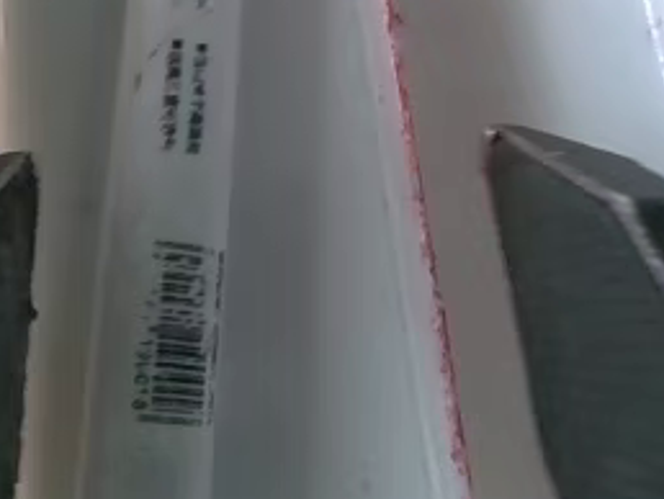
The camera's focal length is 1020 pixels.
Distance of point (595, 6) from the lens?
0.135 m.
please estimate depth for point (253, 405)
0.118 m.
How far back from the lens is point (129, 78)?
0.110 m.
Find the distance between point (9, 122) and the camera.
0.112 m.
Estimate depth: point (304, 271).
0.121 m.
Say the depth of point (212, 132).
0.112 m.
